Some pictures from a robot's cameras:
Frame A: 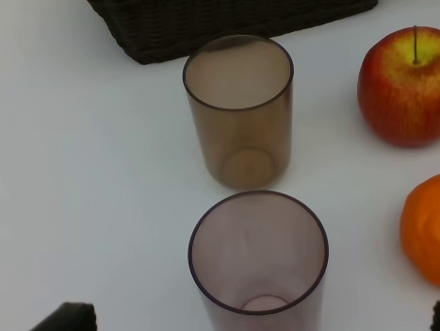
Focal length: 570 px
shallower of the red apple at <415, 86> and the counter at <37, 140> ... red apple
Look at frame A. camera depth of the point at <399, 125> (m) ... 0.42
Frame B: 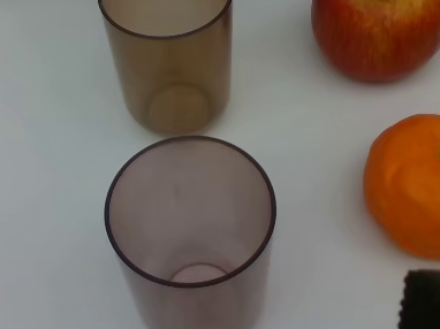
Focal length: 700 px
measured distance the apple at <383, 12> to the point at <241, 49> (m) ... 0.11
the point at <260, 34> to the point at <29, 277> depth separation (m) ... 0.11
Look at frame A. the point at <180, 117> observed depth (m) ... 0.48
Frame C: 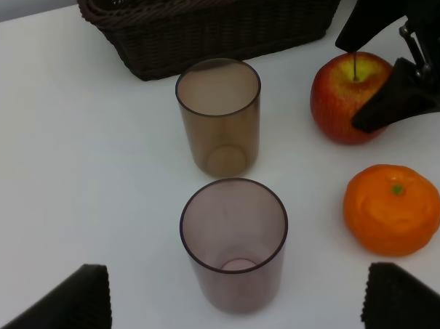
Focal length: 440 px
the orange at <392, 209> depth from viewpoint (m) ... 0.33
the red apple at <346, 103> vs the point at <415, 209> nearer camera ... point at <415, 209>
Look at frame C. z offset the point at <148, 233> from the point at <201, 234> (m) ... 0.07
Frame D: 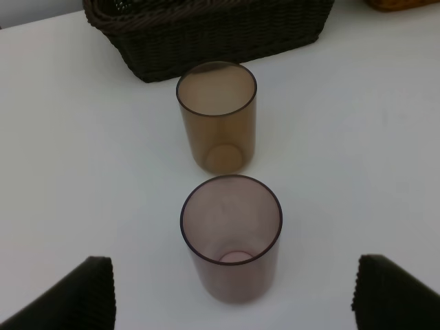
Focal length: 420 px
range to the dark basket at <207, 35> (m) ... 0.46
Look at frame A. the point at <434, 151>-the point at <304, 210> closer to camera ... point at <304, 210>
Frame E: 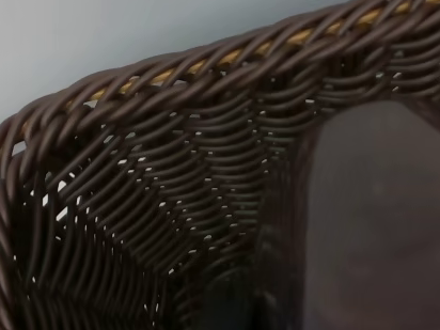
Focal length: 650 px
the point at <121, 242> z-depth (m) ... 0.22
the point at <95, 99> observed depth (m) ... 0.18
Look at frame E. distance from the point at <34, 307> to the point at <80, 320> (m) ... 0.02
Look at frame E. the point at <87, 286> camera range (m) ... 0.20
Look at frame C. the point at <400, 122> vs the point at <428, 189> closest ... point at <428, 189>
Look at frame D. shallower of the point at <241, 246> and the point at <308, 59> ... point at <241, 246>
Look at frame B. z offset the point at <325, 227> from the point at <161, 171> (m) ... 0.08
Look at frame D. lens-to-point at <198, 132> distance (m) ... 0.36
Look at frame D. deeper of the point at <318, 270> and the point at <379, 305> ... point at <318, 270>
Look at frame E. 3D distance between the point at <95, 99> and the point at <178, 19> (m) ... 0.08
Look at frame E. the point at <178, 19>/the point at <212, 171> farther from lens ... point at <178, 19>
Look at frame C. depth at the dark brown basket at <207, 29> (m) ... 0.46
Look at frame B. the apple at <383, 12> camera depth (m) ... 0.41
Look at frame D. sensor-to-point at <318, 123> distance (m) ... 0.46
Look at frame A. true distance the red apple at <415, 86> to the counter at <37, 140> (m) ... 0.29
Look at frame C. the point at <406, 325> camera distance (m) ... 0.10
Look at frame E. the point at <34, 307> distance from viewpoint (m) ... 0.18
